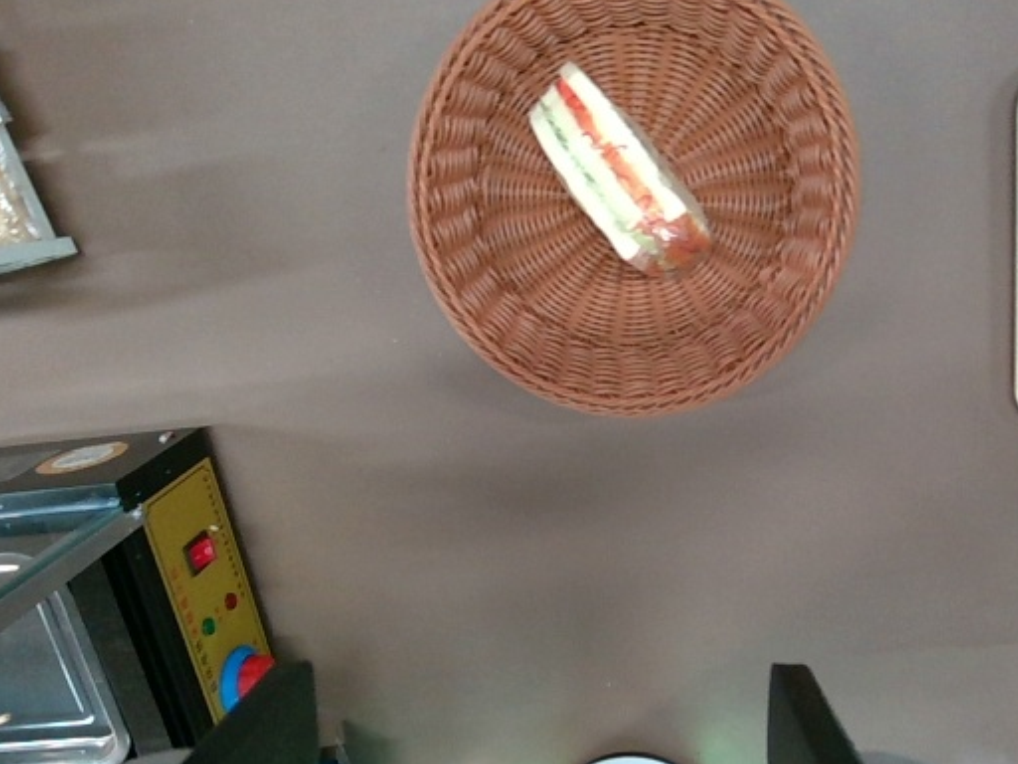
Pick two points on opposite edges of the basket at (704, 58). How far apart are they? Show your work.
Real span ≈ 28.6 cm
Opposite edges: (410, 181), (855, 181)
Span in the image = 855 − 410 = 445 px
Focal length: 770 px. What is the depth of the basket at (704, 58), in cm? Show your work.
Depth = focal length × real span / span in the image = 770 × 28.6 / 445 = 49.5 cm
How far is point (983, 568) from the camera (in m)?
0.641
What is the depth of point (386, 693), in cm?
71.1
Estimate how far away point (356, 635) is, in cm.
69.1
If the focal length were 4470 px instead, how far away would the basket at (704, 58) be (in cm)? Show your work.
Depth = focal length × real span / span in the image = 4470 × 28.6 / 445 = 287.3 cm
